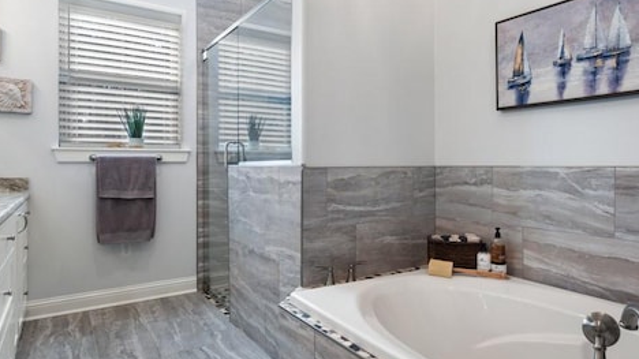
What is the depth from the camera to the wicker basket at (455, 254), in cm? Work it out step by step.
Edges: (426, 241), (485, 248)
Real size across the line of sight ≈ 28.2 cm
Size in the image = √((485 - 426)² + (248 - 241)²) = 59 px
Focal length ≈ 420 px
Depth = focal length · real size / size in the image = 420 · 28.2 / 59 = 200.7 cm
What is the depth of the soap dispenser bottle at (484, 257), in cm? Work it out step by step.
Edges: (483, 242), (483, 270)
Real size across the line of sight ≈ 13.1 cm
Size in the image = 270 - 242 = 28 px
Depth = focal length · real size / size in the image = 420 · 13.1 / 28 = 196.5 cm
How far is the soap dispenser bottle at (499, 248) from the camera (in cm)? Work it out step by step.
Edges: (496, 227), (499, 273)
Real size across the line of sight ≈ 21.5 cm
Size in the image = √((499 - 496)² + (273 - 227)²) = 46 px
Depth = focal length · real size / size in the image = 420 · 21.5 / 46 = 196.3 cm
